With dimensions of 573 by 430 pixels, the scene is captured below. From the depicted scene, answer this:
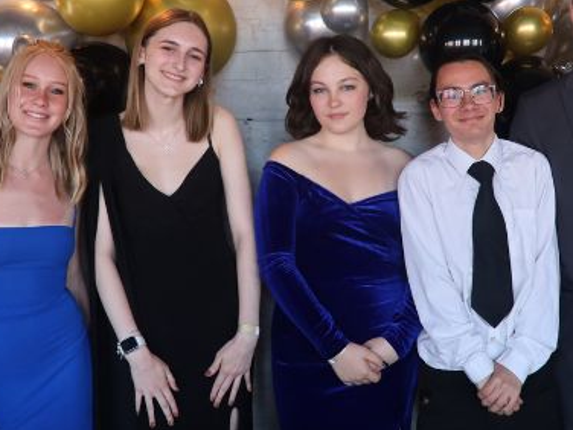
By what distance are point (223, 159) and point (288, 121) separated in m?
0.23

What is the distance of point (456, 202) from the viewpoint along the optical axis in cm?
235

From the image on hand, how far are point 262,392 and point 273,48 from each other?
3.62ft

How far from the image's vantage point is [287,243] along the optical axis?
2445 millimetres

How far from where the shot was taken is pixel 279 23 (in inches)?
121

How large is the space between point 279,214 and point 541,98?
2.33 feet

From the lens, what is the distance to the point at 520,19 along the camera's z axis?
2.73 meters

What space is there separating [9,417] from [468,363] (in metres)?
1.10

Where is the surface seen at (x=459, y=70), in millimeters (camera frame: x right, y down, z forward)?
(423, -353, 2392)

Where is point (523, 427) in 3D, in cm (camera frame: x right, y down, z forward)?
(55, 49, 234)

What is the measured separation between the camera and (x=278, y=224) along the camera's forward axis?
245 cm

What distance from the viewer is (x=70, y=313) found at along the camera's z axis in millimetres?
2456

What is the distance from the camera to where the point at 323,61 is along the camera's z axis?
2.50 m

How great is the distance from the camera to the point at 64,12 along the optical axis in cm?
264

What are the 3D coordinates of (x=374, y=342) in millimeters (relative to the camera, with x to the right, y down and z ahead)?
(211, 304, 2404)

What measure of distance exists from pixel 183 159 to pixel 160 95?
0.17 m

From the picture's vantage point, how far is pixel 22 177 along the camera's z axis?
7.86 ft

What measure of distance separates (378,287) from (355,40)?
0.64m
